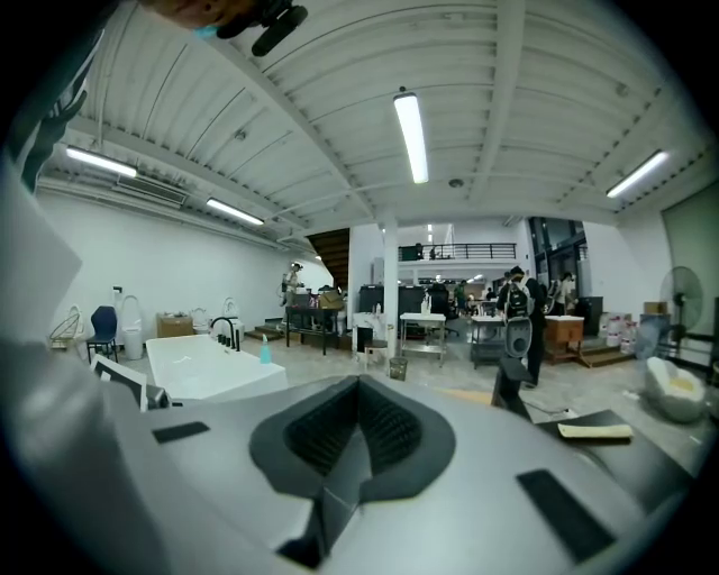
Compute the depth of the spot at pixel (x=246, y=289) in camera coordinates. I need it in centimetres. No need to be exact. ~395 centimetres
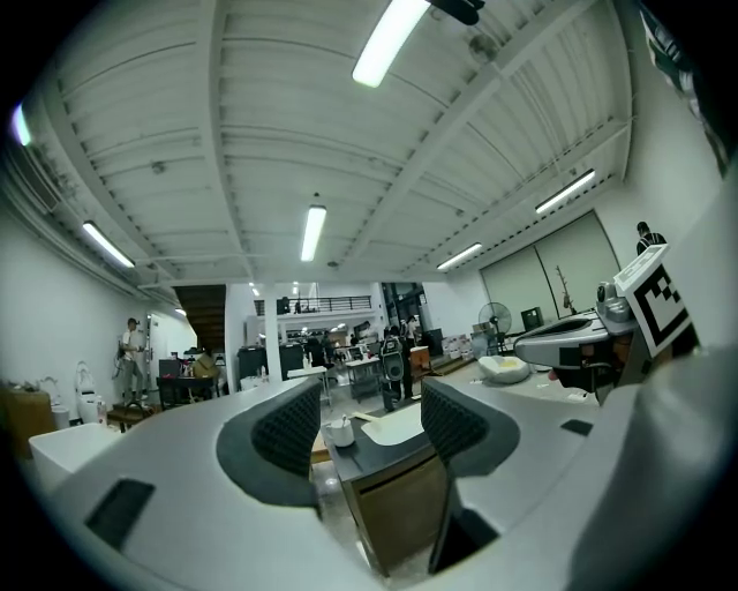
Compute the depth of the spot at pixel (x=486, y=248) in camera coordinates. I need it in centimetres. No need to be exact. ~415 centimetres
